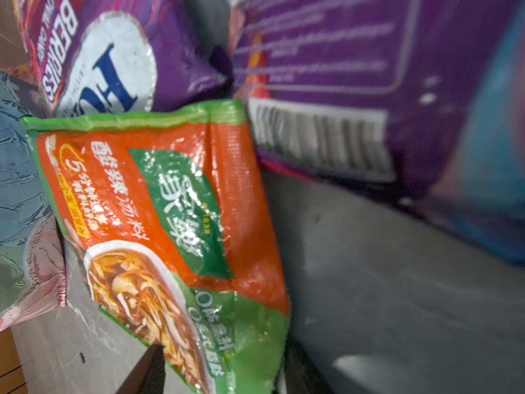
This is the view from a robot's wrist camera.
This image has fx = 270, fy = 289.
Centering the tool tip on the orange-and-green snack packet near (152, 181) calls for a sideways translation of 0.9 in to the left.
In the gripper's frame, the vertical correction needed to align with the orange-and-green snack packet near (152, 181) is 2.2 in up.
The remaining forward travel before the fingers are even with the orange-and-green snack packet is 0.7 in.
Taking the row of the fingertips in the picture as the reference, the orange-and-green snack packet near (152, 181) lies above it.
